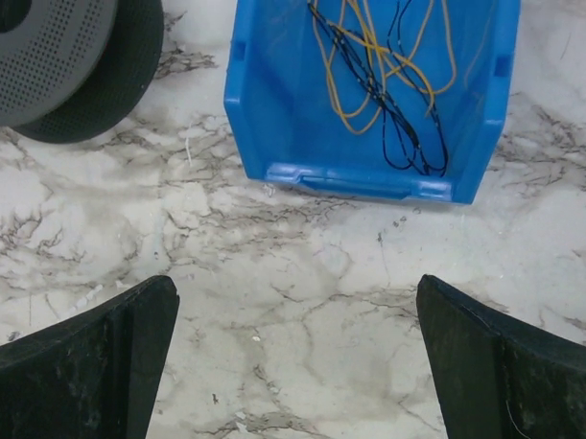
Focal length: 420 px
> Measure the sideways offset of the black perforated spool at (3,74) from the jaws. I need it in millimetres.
228 left
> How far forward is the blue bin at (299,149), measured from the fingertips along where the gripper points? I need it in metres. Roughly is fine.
0.19
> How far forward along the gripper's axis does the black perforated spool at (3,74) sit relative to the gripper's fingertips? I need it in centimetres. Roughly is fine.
21
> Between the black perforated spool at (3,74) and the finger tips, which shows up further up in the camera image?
the black perforated spool at (3,74)
